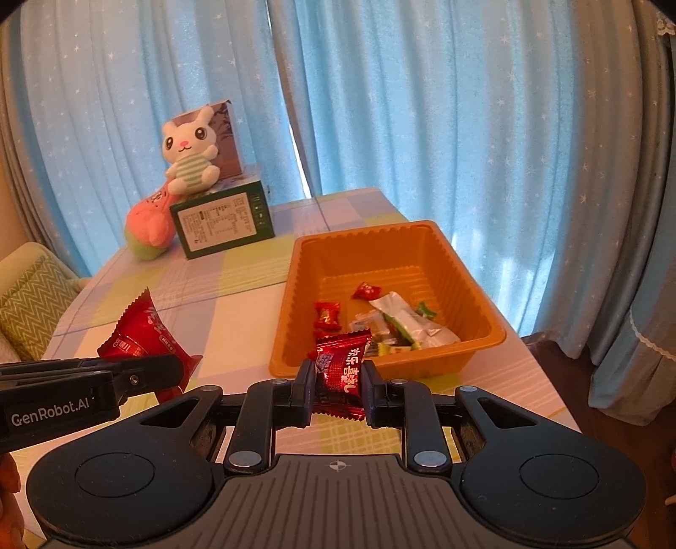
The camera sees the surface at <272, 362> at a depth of 280 mm.
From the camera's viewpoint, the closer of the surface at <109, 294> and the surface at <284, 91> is the surface at <109, 294>.
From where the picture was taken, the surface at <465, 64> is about 646 mm away.
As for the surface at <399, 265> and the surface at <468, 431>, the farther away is the surface at <399, 265>.
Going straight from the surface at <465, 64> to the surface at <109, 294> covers 1062 mm.
